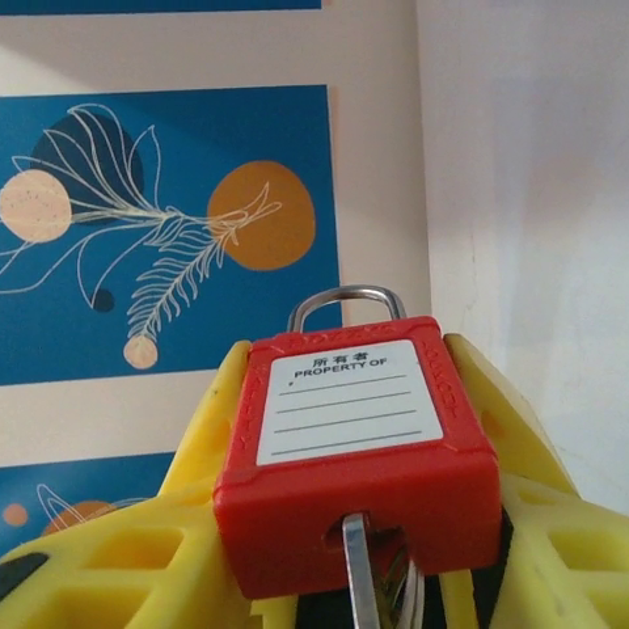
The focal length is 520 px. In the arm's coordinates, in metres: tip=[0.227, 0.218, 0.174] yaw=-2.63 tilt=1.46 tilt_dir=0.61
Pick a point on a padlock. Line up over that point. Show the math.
Padlock: pixel (351, 408)
Spot straight below the gripper: right of the image
Error right in the image ≈ 0.001 m
Error up in the image ≈ 0.024 m
Image right, in the arm's axes = (cos(yaw), sin(yaw)) = (cos(-2.63), sin(-2.63)) = (-0.872, -0.490)
Image up, in the arm's axes = (-sin(yaw), cos(yaw)) = (0.490, -0.872)
Move = error right × image right + error up × image up = 0.001 × (-0.872, -0.490) + 0.024 × (0.490, -0.872) = (0.011, -0.021) m
Goal = tip + move = (0.227, 0.218) + (0.011, -0.021) = (0.238, 0.197) m
Length of the move = √(0.011² + (-0.021)²) = 0.024 m
Lined up before moving (within 0.02 m)? 0.024 ≥ 0.02, so no
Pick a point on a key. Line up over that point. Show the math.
Key: pixel (361, 577)
Spot straight below the gripper: right of the image
Error right in the image ≈ 0.024 m (as if seen from straight overhead; perspective puts the point's pixel left of the landing spot)
Error up in the image ≈ 0.015 m
Image right, in the arm's axes = (cos(yaw), sin(yaw)) = (cos(-2.63), sin(-2.63)) = (-0.872, -0.490)
Image up, in the arm's axes = (-sin(yaw), cos(yaw)) = (0.490, -0.872)
Move = error right × image right + error up × image up = 0.024 × (-0.872, -0.490) + 0.015 × (0.490, -0.872) = (-0.014, -0.025) m
Goal = tip + move = (0.227, 0.218) + (-0.014, -0.025) = (0.213, 0.193) m
Length of the move = √((-0.014)² + (-0.025)²) = 0.029 m
Lined up before moving (within 0.02 m)? 0.029 ≥ 0.02, so no
